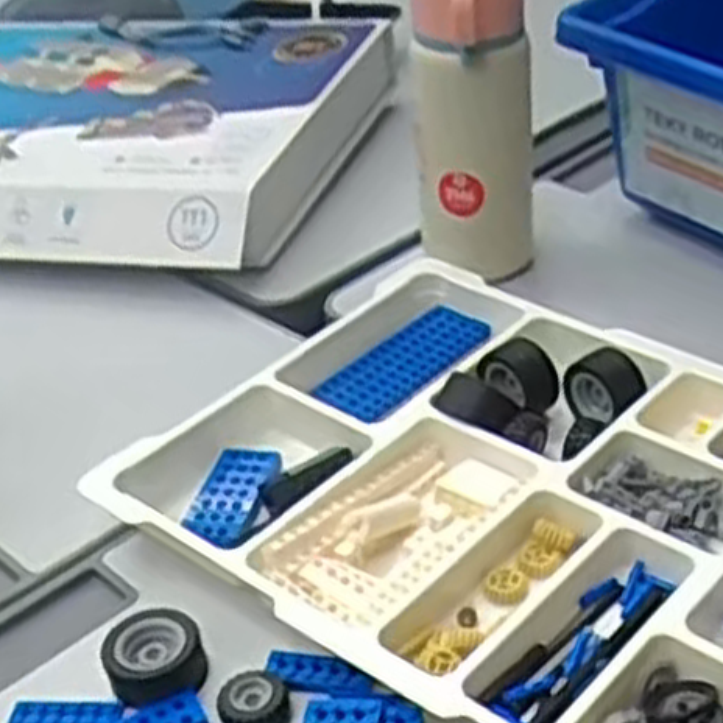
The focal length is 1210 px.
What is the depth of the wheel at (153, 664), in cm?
53.0
